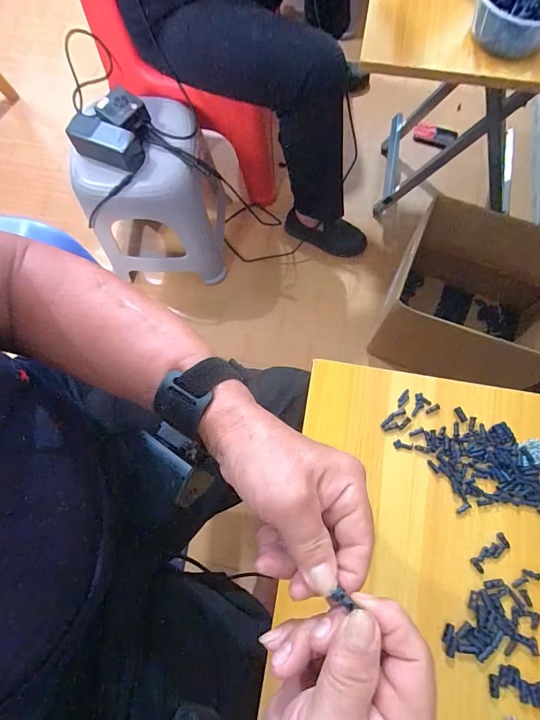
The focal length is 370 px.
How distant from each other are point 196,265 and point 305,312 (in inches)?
12.55

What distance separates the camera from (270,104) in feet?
2.853

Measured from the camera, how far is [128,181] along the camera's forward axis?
834 mm

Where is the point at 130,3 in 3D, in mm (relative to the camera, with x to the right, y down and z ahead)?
(-279, -708, 844)

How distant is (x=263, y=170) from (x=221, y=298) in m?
0.354

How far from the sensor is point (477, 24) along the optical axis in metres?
0.599

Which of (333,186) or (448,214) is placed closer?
(448,214)

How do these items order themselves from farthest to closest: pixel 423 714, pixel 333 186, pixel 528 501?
1. pixel 333 186
2. pixel 528 501
3. pixel 423 714

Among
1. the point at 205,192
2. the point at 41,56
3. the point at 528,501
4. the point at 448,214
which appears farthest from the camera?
the point at 41,56

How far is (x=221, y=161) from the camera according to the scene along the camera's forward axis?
1.311 meters

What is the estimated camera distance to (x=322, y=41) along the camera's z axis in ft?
2.524

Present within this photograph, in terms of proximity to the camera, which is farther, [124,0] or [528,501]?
[124,0]

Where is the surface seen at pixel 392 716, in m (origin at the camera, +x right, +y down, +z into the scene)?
(0.057, 0.167, 0.151)

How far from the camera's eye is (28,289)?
0.864 ft

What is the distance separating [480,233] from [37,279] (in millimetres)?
879

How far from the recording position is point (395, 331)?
0.777 metres

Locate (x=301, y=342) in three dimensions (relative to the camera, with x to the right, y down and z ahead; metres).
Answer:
(0.089, -0.037, 1.005)

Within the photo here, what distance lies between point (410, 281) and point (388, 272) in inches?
3.04

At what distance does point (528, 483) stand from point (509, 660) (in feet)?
0.571

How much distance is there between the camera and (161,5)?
80.9 centimetres

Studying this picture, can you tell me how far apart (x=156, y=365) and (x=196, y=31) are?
34.06 inches

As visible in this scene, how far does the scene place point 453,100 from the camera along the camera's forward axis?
124.1 cm

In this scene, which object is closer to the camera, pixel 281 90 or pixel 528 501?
pixel 528 501
